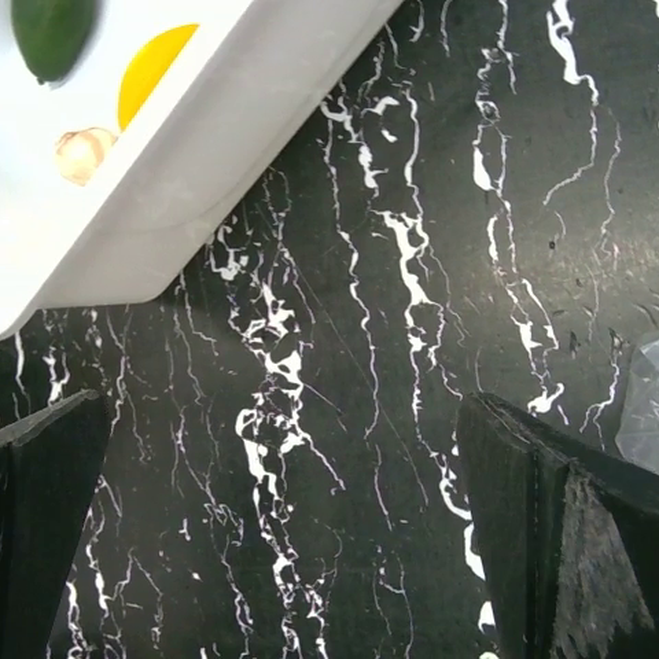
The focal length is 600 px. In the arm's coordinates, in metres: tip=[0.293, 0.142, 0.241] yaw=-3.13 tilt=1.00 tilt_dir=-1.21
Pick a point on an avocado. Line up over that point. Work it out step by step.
Avocado: at (52, 41)
Going straight down, the gripper lands at: (470, 374)
Gap right in the image: about -0.301 m
Gap up in the image: about 0.254 m
Image right, in the arm's axes = (cos(yaw), sin(yaw)) = (cos(-3.13), sin(-3.13)) = (-1.000, -0.012)
Image up, in the arm's axes = (-sin(yaw), cos(yaw)) = (0.012, -1.000)
Move = gap right * image right + gap up * image up = -0.301 * (-1.000, -0.012) + 0.254 * (0.012, -1.000) = (0.304, -0.250) m
New position = tip + move = (0.293, 0.142) + (0.304, -0.250) = (0.597, -0.108) m
Distance to move = sqrt(0.304^2 + (-0.250)^2) = 0.394 m
Lined up before the move (within 0.02 m)? 0.394 >= 0.02, so no
